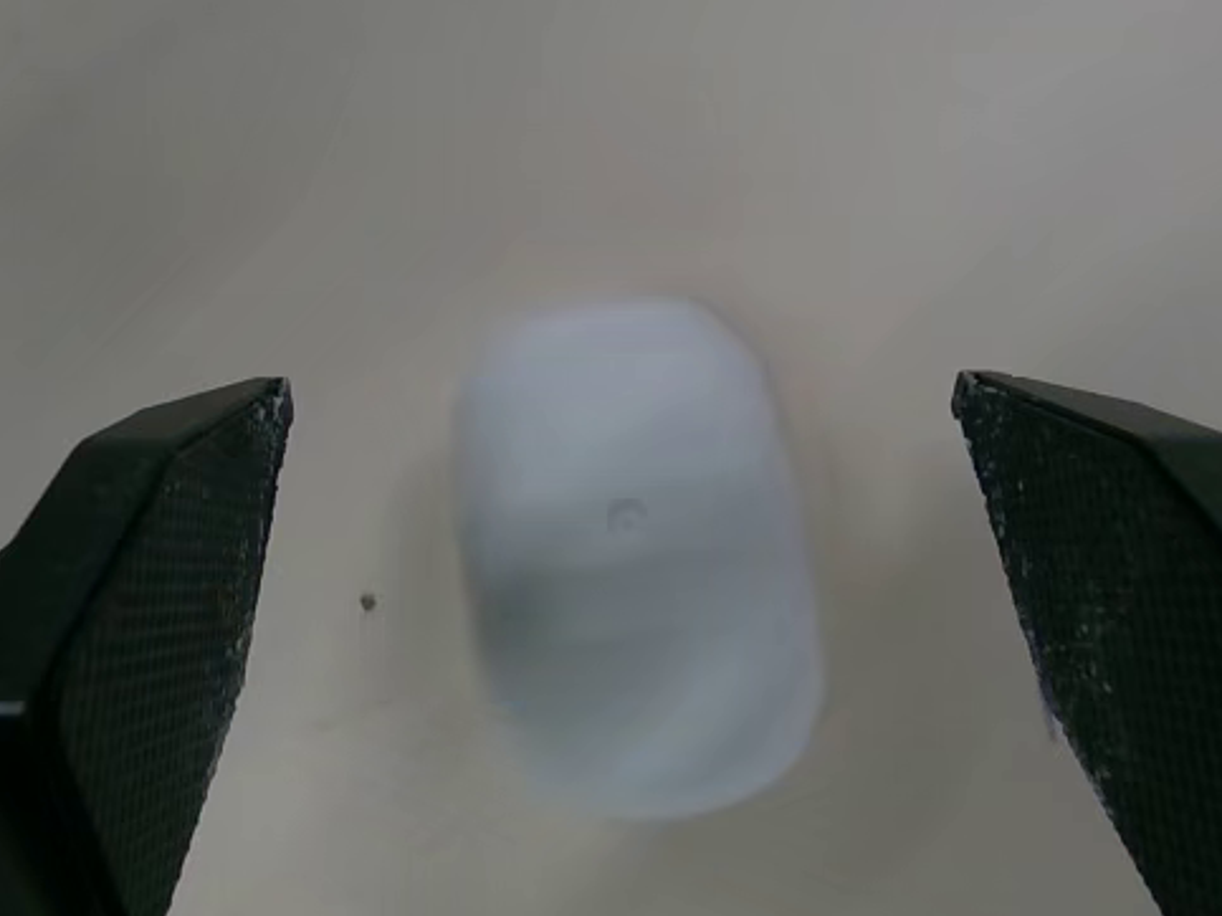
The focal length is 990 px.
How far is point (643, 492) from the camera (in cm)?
11.9
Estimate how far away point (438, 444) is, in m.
0.125
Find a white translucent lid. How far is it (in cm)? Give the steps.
Position in the image: (641, 555)
Endpoints: (589, 304), (679, 815)
Size in pixels = sqrt((679 - 589)**2 + (815 - 304)**2) = 519 px
Real size ~ 6.2 cm
Distance from the camera = focal length * real size / size in pixels = 990 * 6.2 / 519 = 11.8 cm
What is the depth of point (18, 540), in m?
0.064
